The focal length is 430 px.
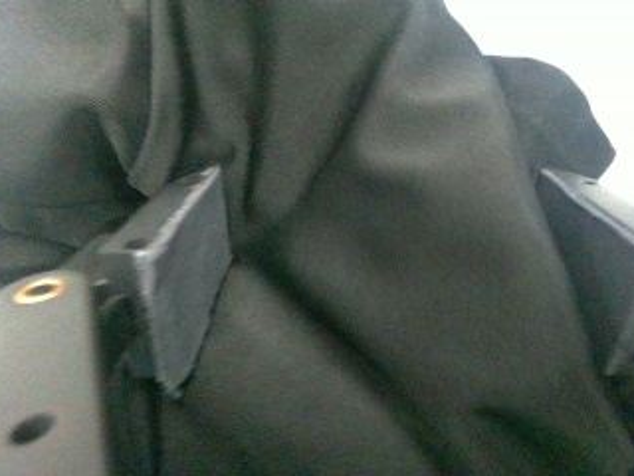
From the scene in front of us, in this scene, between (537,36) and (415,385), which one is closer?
(415,385)

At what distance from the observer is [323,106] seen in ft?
0.279

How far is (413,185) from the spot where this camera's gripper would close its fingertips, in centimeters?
2.8

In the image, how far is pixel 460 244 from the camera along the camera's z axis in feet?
0.257

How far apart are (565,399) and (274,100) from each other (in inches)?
3.11

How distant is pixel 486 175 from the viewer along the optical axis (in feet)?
0.256

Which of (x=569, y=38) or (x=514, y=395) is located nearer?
(x=514, y=395)

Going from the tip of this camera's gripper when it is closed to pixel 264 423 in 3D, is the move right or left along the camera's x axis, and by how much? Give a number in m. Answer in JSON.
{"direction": "left", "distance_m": 0.023}

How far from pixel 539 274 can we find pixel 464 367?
0.022 m

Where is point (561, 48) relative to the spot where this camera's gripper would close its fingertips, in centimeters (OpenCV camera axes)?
(7.7, -6.5, 4.3)

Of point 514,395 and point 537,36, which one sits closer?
point 514,395

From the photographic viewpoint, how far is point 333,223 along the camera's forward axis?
8.9 cm

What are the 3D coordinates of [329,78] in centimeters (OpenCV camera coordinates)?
(0.3, -3.1, 8.3)

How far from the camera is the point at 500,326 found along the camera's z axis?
0.076 m

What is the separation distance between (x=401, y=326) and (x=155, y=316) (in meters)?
0.044

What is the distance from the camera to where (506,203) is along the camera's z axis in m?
0.077

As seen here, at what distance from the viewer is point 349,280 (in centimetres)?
8.7

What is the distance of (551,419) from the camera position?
0.246 feet

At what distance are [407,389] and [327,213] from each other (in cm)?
3.9

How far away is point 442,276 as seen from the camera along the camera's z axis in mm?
80

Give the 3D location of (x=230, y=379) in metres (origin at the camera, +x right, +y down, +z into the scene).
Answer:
(-0.016, 0.027, 0.083)

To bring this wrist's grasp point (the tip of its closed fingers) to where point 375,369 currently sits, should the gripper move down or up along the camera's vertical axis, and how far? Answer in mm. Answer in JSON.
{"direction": "down", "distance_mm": 31}

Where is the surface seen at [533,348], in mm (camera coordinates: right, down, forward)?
(39, 20, 75)

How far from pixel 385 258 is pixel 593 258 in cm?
4.0
